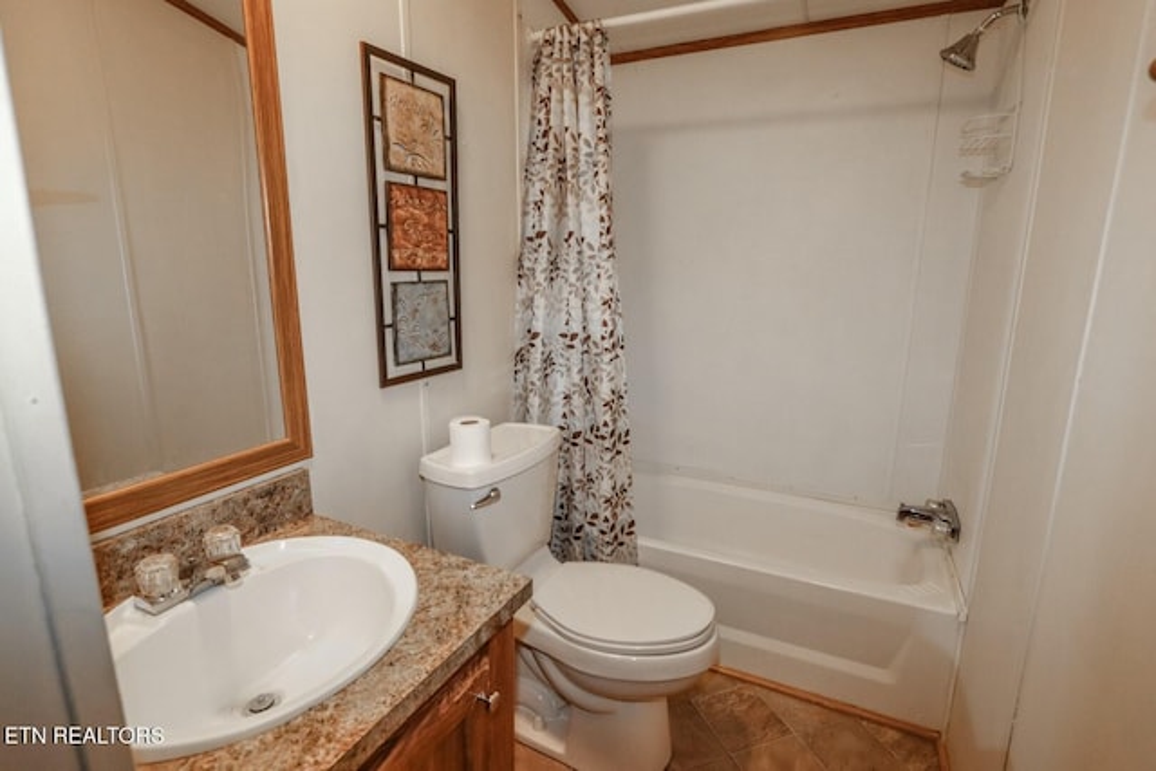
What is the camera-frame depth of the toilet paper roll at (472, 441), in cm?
140.3
